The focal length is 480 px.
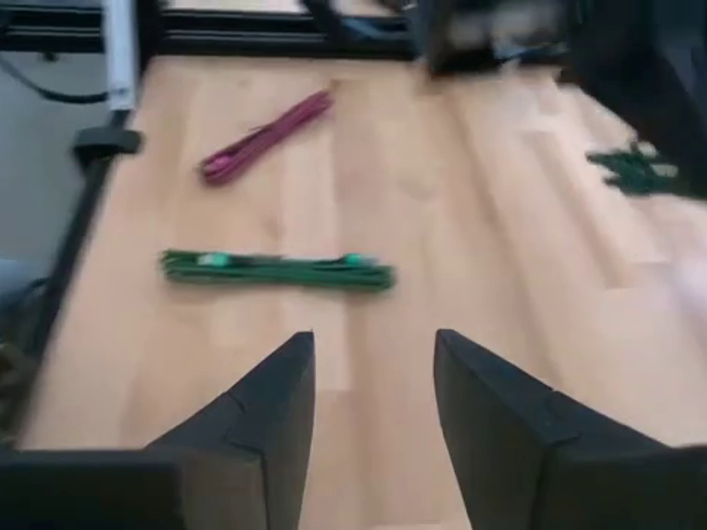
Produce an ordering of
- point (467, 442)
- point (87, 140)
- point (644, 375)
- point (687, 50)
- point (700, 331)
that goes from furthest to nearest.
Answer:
point (87, 140) → point (700, 331) → point (644, 375) → point (687, 50) → point (467, 442)

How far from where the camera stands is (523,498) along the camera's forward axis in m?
0.07

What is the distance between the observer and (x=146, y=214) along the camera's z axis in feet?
1.27

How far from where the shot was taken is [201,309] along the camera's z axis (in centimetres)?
33.4

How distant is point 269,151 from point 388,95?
0.16 meters

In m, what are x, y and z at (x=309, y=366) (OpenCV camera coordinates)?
(-0.008, 0.019, 0.088)

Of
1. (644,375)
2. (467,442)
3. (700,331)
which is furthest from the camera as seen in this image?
(700,331)

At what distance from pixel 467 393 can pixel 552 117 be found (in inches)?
20.12

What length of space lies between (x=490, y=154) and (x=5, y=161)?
178.8 cm

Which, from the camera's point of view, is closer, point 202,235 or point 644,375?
point 644,375

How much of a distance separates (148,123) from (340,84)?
0.680ft

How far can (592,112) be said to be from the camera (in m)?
0.54

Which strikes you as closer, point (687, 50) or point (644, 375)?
point (687, 50)

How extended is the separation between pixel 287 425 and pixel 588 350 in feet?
1.08

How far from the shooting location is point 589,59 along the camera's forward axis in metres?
0.20

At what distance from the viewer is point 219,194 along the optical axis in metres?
0.41

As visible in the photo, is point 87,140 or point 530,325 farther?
point 87,140

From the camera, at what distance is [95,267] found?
34.8cm

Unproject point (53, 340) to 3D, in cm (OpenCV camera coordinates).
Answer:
(-20.0, 5.0, 30.9)

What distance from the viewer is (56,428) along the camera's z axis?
0.27m

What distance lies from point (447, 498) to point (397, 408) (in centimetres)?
5.8

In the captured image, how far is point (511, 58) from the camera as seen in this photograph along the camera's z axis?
585 millimetres

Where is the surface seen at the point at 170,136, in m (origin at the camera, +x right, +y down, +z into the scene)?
(-0.175, -0.123, 0.451)
